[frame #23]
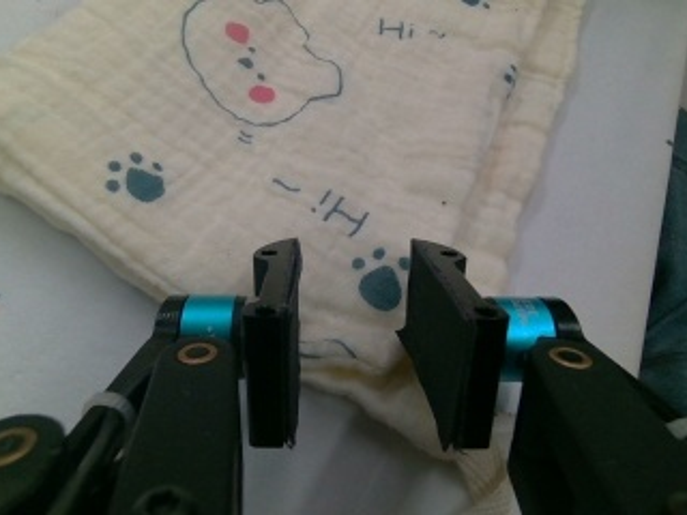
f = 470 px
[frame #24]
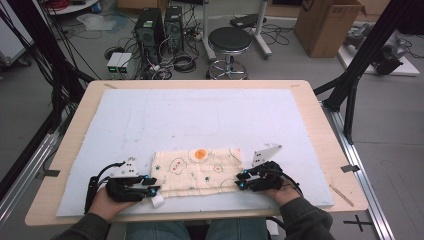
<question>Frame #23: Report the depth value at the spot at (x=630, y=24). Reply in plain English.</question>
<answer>Somewhere near 22.3 cm.</answer>
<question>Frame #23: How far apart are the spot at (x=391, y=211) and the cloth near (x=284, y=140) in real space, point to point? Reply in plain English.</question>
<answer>That's roughly 3.9 cm.</answer>
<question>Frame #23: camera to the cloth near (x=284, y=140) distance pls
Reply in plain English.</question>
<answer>Estimated at 13.7 cm.</answer>
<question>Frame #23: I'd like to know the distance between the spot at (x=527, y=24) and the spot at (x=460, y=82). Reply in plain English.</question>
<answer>Straight line: 5.1 cm.</answer>
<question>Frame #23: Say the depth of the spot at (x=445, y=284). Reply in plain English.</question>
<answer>8.4 cm or so.</answer>
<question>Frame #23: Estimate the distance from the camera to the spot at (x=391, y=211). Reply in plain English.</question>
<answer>Its depth is about 12.7 cm.</answer>
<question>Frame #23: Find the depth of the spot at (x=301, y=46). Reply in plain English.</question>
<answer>Approximately 16.2 cm.</answer>
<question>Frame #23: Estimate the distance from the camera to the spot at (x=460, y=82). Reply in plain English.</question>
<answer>It's about 16.8 cm away.</answer>
